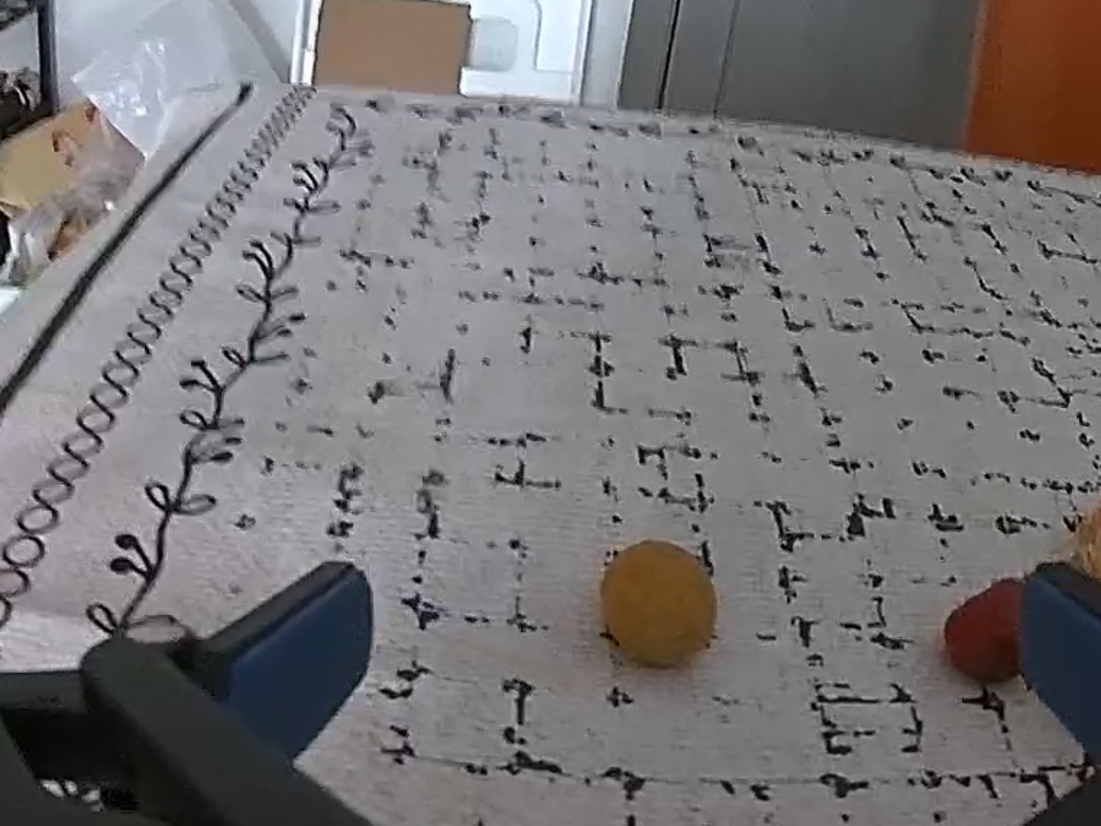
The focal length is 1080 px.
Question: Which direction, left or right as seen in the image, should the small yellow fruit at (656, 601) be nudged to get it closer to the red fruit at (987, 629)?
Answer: right

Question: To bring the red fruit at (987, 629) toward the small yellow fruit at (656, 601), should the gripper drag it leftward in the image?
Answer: yes

